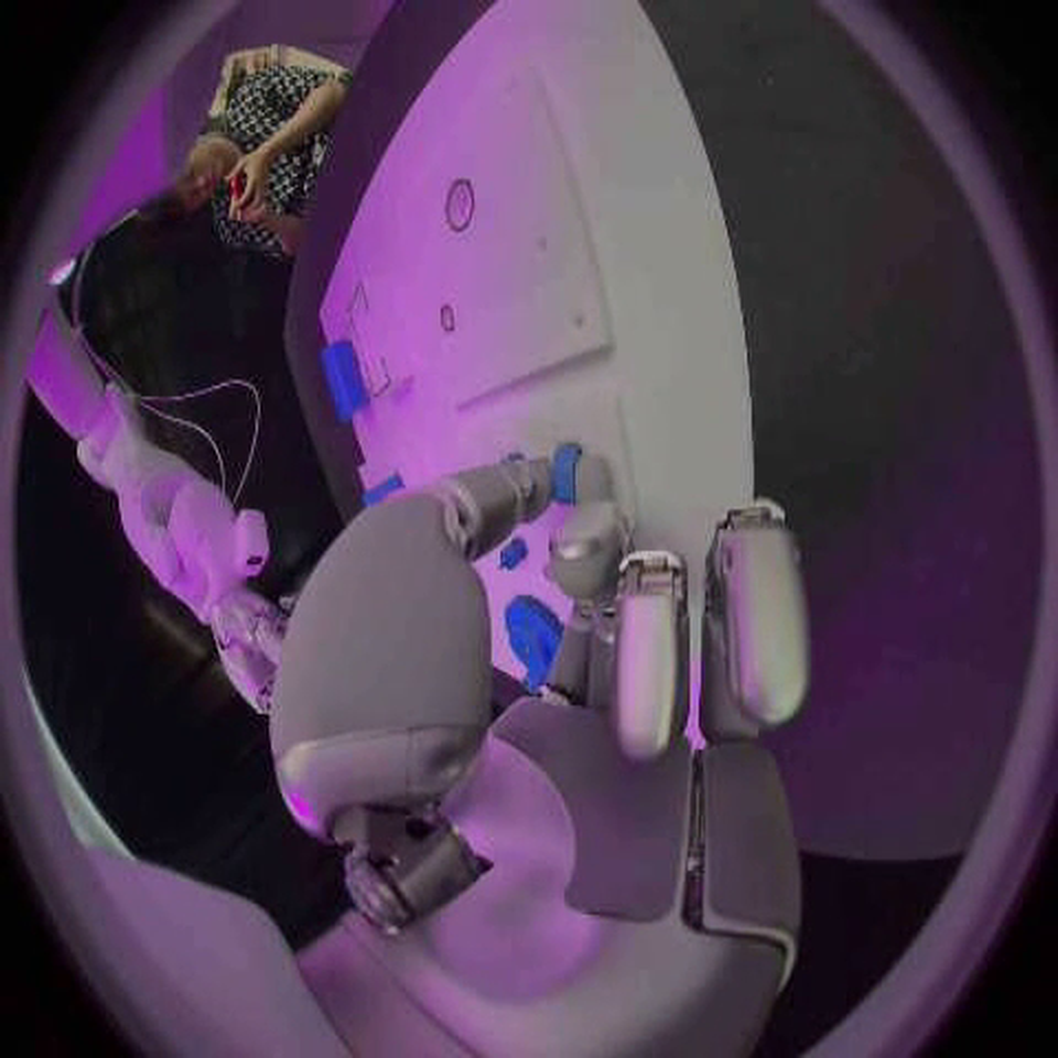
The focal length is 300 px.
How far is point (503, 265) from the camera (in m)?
0.117
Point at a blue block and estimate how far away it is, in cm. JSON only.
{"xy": [347, 386], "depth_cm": 24.2}
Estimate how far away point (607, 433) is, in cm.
12.3
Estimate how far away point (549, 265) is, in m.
0.105
